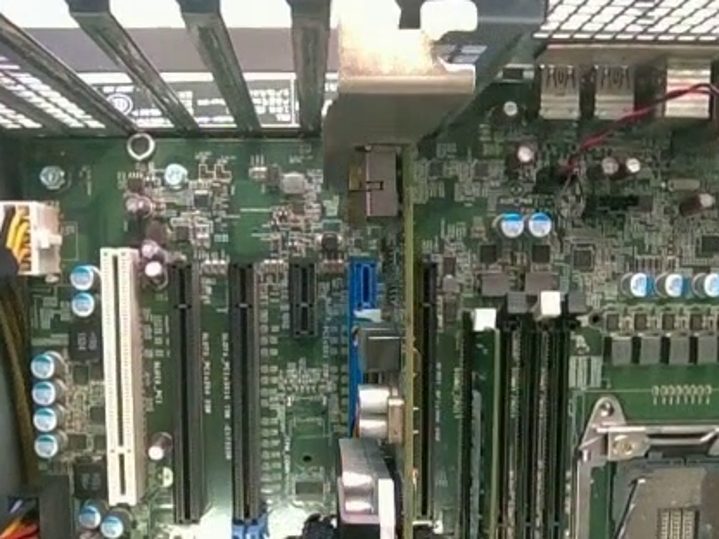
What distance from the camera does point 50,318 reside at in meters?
0.230

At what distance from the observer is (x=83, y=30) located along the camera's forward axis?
0.446 ft

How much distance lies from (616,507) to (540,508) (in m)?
0.028

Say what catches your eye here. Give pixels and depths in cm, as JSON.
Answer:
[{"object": "gpu", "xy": [365, 520], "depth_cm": 12.7}, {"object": "open chip socket", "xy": [681, 520], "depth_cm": 24.4}]

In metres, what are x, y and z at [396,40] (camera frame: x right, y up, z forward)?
(0.006, 0.040, 0.125)

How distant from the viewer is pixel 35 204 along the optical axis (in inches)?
8.24

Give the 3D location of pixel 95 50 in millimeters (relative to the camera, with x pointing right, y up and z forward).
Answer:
(-58, 48, 152)

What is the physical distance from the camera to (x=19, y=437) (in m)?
0.227

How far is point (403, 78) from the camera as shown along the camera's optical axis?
12.2 cm

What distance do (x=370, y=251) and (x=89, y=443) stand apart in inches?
4.68

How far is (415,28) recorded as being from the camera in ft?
0.426

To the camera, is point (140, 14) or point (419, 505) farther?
point (419, 505)

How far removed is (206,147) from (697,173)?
17.1cm

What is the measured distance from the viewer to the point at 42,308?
0.754ft

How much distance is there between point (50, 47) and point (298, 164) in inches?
3.95

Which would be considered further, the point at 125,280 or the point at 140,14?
the point at 125,280

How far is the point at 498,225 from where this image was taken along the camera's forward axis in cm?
23.6

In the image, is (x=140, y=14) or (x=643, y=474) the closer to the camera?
(x=140, y=14)
